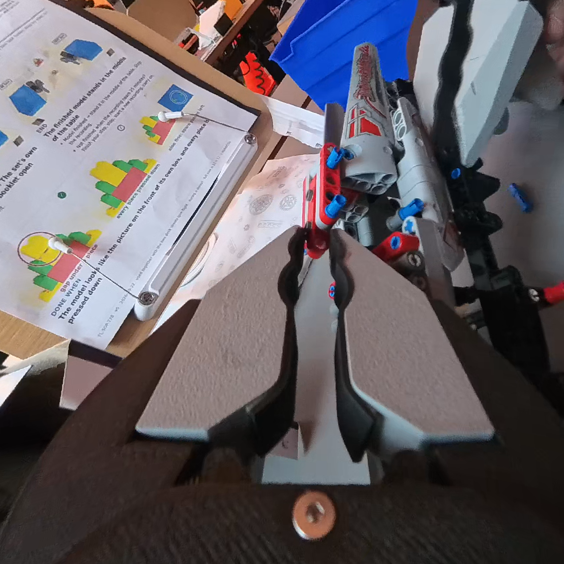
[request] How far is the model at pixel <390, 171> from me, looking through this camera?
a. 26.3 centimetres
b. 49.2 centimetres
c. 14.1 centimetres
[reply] c. 14.1 centimetres
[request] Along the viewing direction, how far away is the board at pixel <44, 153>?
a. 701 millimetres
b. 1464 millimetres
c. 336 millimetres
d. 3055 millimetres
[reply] c. 336 millimetres
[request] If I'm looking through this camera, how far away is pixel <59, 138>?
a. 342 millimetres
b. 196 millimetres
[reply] a. 342 millimetres
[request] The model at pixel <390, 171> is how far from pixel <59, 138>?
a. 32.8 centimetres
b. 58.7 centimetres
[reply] a. 32.8 centimetres
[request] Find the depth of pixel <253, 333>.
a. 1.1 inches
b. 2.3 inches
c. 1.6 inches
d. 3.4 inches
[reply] d. 3.4 inches
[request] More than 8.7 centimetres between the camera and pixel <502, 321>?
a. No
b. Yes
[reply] b. Yes
